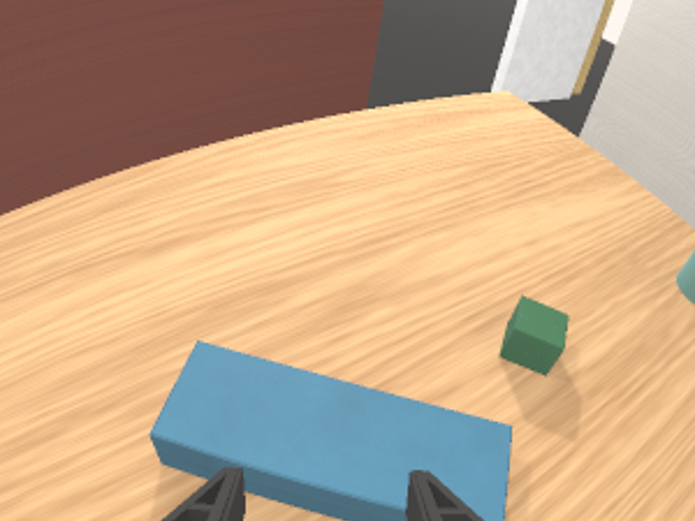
Is the camera closer to the surface at (216,295) than to the block @ (327,441)? Write 1 for yes and 0 for no. -> 0
Is the camera closer to the surface at (323,153) than to the surface at (79,517)? Write 1 for yes and 0 for no. -> 0
Is the camera closer to the surface at (441,244) than to the surface at (394,383)? Write 1 for yes and 0 for no. -> 0
In this picture, how far from the camera is the surface at (538,235)? -> 0.357 metres
I want to know how far the surface at (313,177) is from the camera. -> 0.370 metres
Based on this photo, what's the distance between the surface at (394,383) and the block @ (327,441)? -> 0.066 metres
